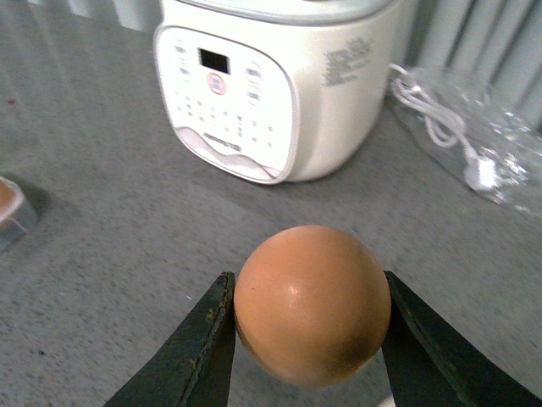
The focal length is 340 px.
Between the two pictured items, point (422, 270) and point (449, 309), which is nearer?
point (449, 309)

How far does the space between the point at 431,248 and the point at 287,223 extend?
133 mm

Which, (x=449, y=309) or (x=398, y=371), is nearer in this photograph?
(x=398, y=371)

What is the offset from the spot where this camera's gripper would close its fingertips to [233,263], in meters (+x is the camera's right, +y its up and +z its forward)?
(-0.042, -0.026, 0.197)

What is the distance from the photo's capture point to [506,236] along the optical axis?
31.2 centimetres

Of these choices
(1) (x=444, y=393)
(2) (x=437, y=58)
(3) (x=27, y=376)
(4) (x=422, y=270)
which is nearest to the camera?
(1) (x=444, y=393)

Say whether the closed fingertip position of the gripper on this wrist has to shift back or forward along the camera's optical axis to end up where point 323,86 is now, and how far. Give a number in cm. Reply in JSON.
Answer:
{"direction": "forward", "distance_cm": 13.4}

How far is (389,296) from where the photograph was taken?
8.4 cm

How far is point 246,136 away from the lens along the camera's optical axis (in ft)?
0.996

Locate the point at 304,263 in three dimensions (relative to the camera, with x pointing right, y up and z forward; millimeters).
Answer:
(8, -13, 79)

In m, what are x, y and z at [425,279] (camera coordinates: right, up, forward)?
(0.129, -0.060, 0.282)

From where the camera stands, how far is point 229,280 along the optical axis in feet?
0.302

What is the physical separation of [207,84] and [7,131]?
0.333m

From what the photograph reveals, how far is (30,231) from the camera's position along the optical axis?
0.325 m

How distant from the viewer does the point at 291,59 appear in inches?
8.94

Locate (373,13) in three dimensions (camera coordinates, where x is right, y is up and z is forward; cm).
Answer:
(6.8, 13.0, 22.3)

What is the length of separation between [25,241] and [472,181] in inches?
17.94

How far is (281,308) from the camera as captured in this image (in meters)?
0.075

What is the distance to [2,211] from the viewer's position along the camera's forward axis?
10.78 inches

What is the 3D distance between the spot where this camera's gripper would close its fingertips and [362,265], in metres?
0.025

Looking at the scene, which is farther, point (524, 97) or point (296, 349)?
point (524, 97)

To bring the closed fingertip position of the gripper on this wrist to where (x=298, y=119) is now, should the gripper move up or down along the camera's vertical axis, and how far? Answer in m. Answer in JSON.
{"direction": "up", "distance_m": 0.090}

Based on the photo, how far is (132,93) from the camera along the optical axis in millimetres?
510

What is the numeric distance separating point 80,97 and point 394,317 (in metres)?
0.563

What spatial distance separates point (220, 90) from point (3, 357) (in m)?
0.262

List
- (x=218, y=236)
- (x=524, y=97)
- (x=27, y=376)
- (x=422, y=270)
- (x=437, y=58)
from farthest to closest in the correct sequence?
(x=437, y=58), (x=524, y=97), (x=218, y=236), (x=422, y=270), (x=27, y=376)

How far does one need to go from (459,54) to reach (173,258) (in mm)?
420
